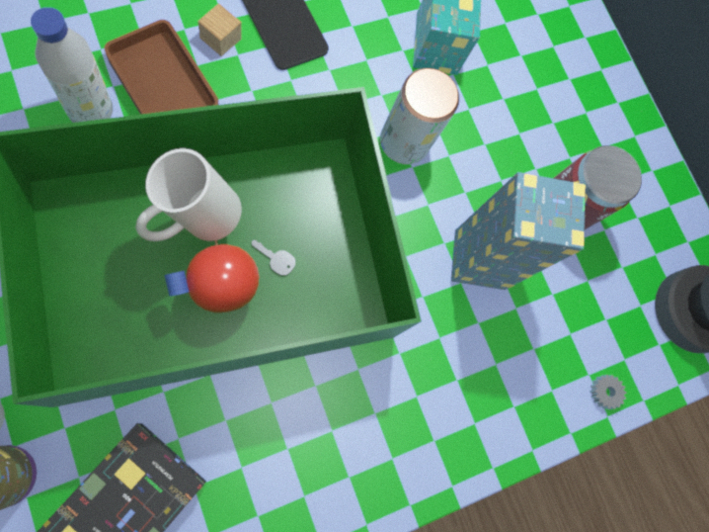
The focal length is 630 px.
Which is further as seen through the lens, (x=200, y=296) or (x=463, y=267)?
(x=463, y=267)

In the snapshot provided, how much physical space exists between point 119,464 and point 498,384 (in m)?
0.43

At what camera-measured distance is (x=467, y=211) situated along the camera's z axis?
31.21 inches

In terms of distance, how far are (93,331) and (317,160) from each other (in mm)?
327

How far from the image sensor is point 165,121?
0.64m

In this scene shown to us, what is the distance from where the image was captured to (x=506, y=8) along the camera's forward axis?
0.88 metres

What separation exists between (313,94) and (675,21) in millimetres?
492

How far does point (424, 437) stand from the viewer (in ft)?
2.34

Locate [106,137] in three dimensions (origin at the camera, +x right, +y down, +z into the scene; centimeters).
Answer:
(-25.9, -13.4, 64.7)

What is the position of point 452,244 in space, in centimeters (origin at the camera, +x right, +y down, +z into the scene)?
(12.2, -2.6, 77.8)

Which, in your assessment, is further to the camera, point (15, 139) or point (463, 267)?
point (463, 267)

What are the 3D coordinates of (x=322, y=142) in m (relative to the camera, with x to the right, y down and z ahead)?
(-0.040, -0.153, 0.779)

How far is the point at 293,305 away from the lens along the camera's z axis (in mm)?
723

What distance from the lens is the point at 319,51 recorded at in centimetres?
80.3

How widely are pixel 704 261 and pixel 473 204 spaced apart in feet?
1.05

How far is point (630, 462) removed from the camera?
1630mm

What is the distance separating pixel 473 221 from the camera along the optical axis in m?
0.71

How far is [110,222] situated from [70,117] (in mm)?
133

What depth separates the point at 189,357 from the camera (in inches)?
27.11

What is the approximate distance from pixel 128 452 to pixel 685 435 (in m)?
1.54
